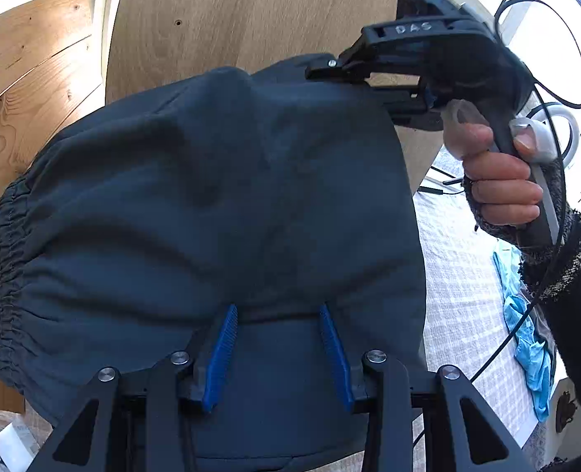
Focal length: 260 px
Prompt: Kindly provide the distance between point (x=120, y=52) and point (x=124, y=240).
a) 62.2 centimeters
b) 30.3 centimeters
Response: b) 30.3 centimeters

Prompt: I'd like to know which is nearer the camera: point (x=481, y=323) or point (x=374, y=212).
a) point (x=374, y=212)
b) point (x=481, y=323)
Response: a) point (x=374, y=212)

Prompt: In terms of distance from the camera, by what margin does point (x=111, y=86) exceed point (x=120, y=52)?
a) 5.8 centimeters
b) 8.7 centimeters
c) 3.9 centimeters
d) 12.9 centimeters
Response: c) 3.9 centimeters

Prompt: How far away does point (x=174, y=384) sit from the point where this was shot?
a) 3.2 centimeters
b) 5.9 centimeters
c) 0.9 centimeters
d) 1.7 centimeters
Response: b) 5.9 centimeters

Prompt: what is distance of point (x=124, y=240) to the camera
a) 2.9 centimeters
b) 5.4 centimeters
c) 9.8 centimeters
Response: c) 9.8 centimeters

